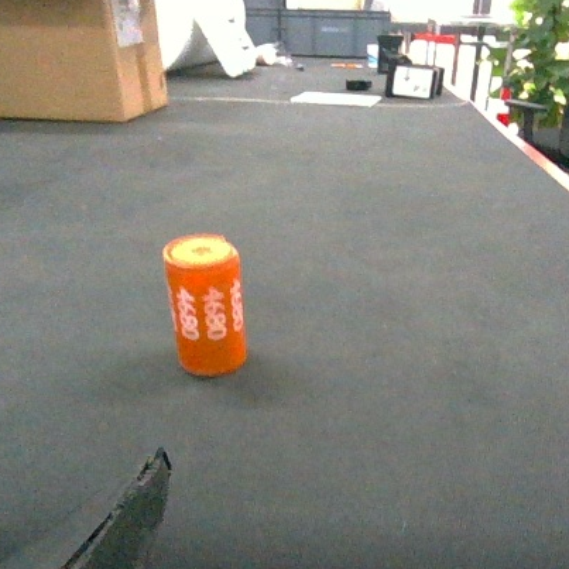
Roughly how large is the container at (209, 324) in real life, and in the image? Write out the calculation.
True size ≈ 8.9 cm
Endpoints: (198, 235), (216, 374)
Size in pixels = √((216 - 198)² + (374 - 235)²) = 140 px
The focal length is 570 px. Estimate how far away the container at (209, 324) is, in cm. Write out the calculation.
Distance = focal length · true size / size in pixels = 570 · 8.9 / 140 = 36.2 cm
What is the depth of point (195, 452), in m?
0.311
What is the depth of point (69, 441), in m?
0.316
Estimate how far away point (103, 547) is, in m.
0.078
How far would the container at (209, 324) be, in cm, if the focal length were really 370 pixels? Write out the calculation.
Distance = focal length · true size / size in pixels = 370 · 8.9 / 140 = 23.5 cm
